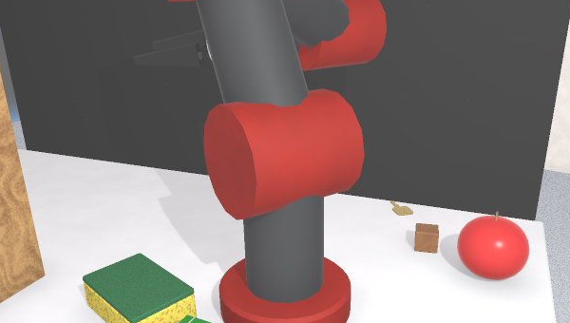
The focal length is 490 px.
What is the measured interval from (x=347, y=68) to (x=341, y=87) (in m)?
0.040

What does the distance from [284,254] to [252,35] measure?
20.8cm

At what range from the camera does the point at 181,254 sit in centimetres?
65.6

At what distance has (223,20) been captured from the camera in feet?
1.495

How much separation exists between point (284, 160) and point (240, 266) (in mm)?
189

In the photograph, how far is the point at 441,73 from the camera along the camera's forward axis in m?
0.930

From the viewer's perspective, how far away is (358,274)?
1.975 ft

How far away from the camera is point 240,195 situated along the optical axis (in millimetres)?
440

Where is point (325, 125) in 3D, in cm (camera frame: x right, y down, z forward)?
(3.7, -3.2, 44.7)

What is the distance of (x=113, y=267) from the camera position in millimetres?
553

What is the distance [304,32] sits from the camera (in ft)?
2.103

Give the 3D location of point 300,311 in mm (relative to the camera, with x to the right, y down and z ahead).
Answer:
(15, 146, 476)

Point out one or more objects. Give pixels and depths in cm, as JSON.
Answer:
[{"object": "sponge", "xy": [139, 299], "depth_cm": 49.2}, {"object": "block", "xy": [427, 237], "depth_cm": 64.1}]

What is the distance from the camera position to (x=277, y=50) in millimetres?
454

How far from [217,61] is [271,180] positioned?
13.4cm
